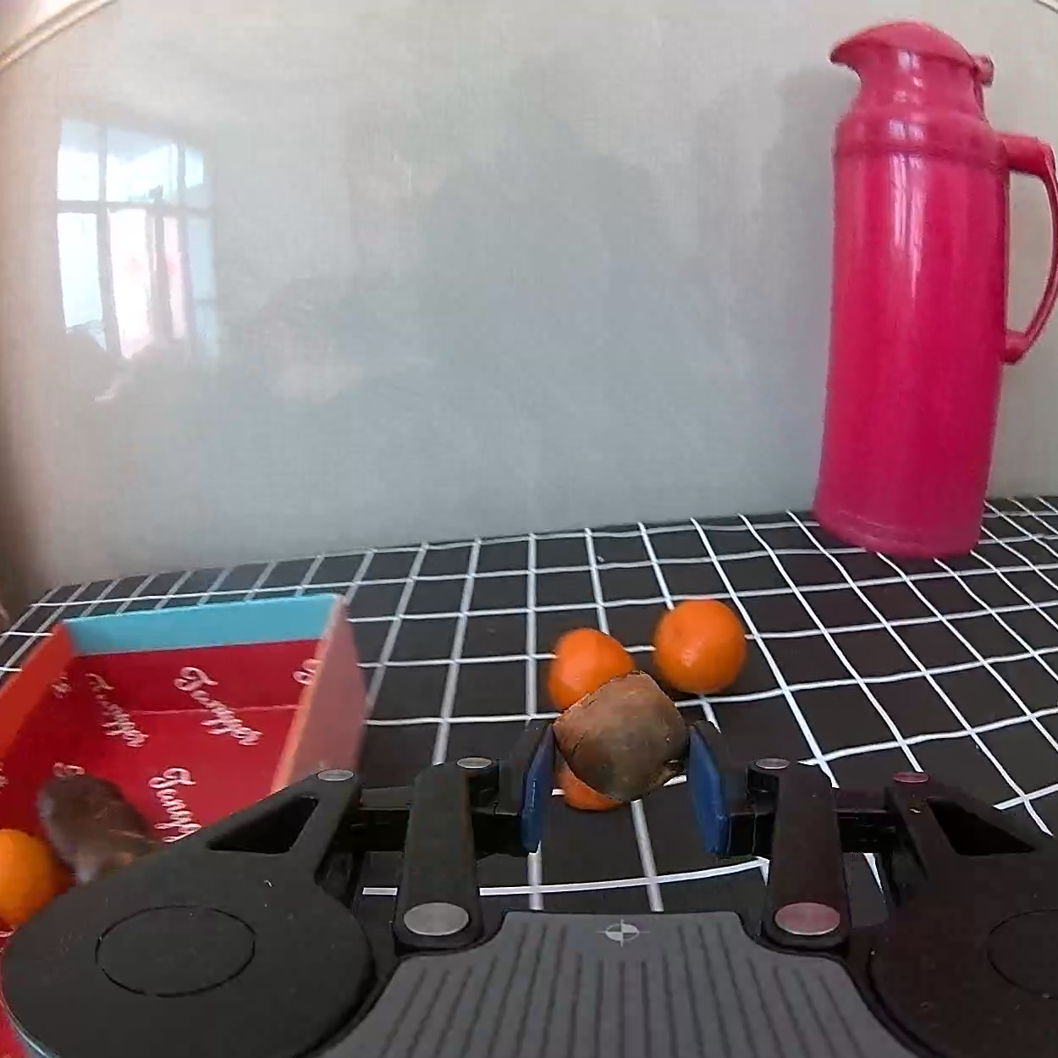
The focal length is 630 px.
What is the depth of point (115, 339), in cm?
35.8
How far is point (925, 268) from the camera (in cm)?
33.1
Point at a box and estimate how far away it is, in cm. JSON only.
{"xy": [197, 708], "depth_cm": 26.2}
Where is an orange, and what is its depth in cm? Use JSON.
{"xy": [700, 640], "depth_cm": 27.1}
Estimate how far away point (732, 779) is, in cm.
10.4
